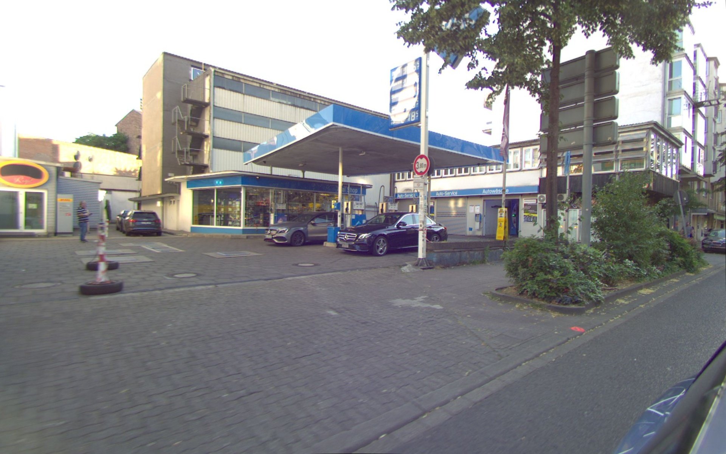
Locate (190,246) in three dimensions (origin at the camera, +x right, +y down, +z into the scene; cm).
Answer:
(-656, 89, 1472)

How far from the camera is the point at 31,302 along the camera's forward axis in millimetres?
5503

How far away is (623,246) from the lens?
30.8ft

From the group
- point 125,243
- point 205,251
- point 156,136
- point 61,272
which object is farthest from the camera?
point 156,136

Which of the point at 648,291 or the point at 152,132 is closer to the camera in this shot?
the point at 648,291

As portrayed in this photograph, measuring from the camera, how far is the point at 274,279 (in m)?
7.92

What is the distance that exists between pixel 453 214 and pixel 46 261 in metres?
28.9

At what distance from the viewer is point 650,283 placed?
29.1ft

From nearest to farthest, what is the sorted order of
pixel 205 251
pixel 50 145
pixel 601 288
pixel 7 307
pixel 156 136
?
pixel 7 307 < pixel 601 288 < pixel 205 251 < pixel 156 136 < pixel 50 145

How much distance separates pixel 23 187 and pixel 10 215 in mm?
1387

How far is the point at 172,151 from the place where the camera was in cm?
2754

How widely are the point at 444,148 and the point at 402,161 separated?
11.8 feet

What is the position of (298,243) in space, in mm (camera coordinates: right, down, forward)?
(-2464, 809, 15460)

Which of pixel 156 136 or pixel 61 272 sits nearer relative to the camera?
pixel 61 272

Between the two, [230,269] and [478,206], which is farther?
[478,206]

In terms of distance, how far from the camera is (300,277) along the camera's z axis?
8.27 meters

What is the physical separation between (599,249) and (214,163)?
2434cm

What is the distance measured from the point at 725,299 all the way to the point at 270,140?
51.2 feet

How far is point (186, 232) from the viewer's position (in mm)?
22618

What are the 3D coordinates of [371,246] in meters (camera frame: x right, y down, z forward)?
(0.44, 0.74, 12.31)

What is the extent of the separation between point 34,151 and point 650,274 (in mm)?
65798

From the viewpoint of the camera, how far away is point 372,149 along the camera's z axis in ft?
54.4

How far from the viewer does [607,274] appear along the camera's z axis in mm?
8347
